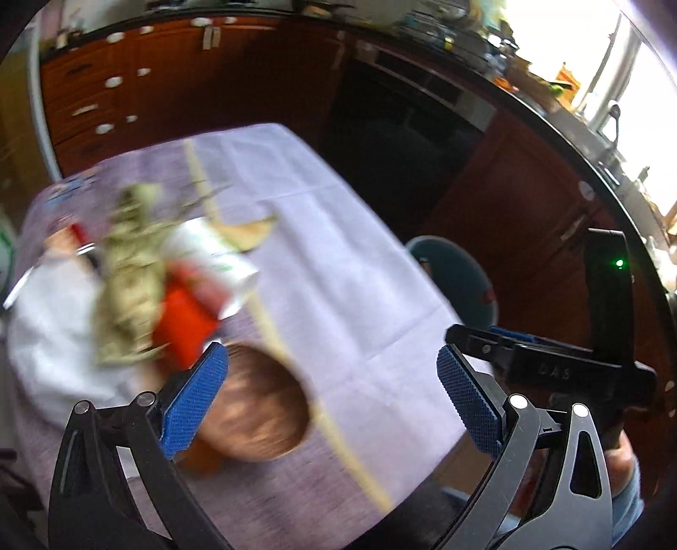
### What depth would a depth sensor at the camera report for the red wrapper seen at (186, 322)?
Roughly 18.1 cm from the viewpoint.

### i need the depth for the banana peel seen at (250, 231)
The banana peel seen at (250, 231) sits about 30.1 cm away.

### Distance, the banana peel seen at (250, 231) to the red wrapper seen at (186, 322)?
Looks like 15.1 cm.

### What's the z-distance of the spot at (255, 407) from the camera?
I'd say 20.4 cm.

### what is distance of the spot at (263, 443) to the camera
About 17.4 cm from the camera.

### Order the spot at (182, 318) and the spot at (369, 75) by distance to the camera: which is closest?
That would be the spot at (182, 318).

